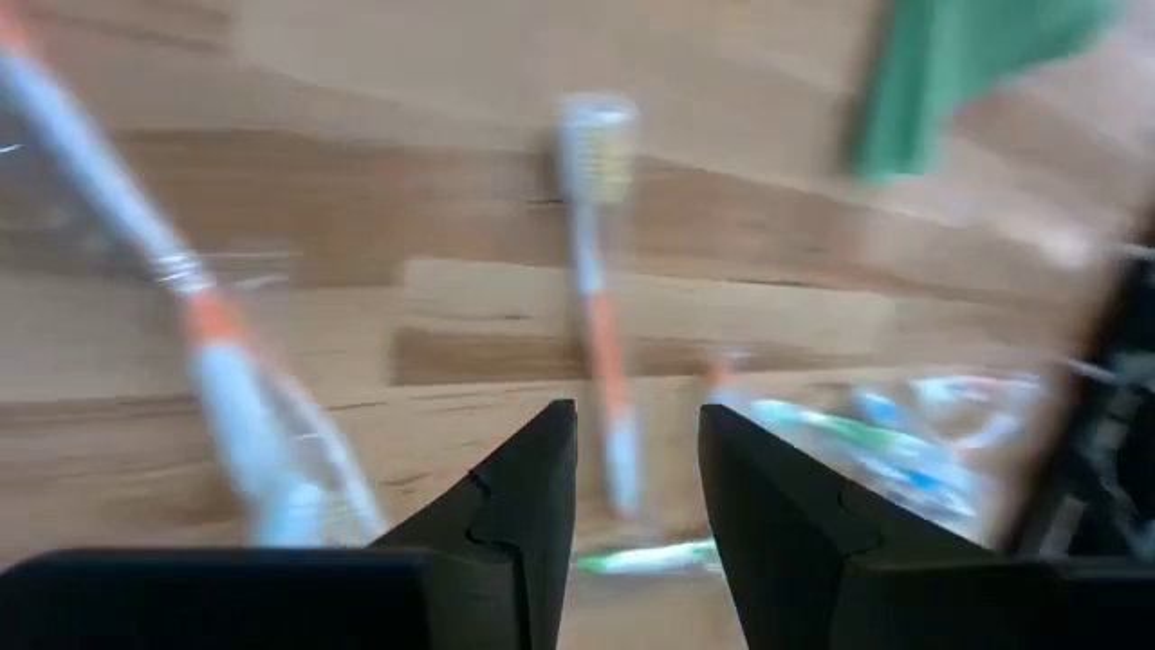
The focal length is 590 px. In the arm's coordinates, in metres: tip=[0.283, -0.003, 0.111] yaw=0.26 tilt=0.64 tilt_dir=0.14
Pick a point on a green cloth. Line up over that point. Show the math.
Green cloth: pixel (960, 44)
Going straight down, the gripper lands at: (422, 284)
Gap right in the image: about 0.250 m
Gap up in the image: about 0.071 m
Image right, in the arm's axes = (cos(yaw), sin(yaw)) = (cos(0.26), sin(0.26)) = (0.966, 0.257)
Image up, in the arm's axes = (-sin(yaw), cos(yaw)) = (-0.257, 0.966)
Move = gap right * image right + gap up * image up = 0.250 * (0.966, 0.257) + 0.071 * (-0.257, 0.966) = (0.223, 0.133) m
New position = tip + move = (0.283, -0.003) + (0.223, 0.133) = (0.506, 0.130) m
Distance to move = sqrt(0.223^2 + 0.133^2) = 0.260 m
Lined up already (within 0.02 m)? 0.260 >= 0.02, so no
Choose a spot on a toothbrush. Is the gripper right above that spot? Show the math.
Toothbrush: pixel (600, 116)
Going straight down, the gripper lands at: (422, 284)
Gap right in the image: about 0.066 m
Gap up in the image: about 0.047 m
Image right, in the arm's axes = (cos(yaw), sin(yaw)) = (cos(0.26), sin(0.26)) = (0.966, 0.257)
Image up, in the arm's axes = (-sin(yaw), cos(yaw)) = (-0.257, 0.966)
Move = gap right * image right + gap up * image up = 0.066 * (0.966, 0.257) + 0.047 * (-0.257, 0.966) = (0.052, 0.062) m
New position = tip + move = (0.283, -0.003) + (0.052, 0.062) = (0.335, 0.059) m
Distance to move = sqrt(0.052^2 + 0.062^2) = 0.081 m
Lined up (within 0.02 m)? 0.081 >= 0.02, so no
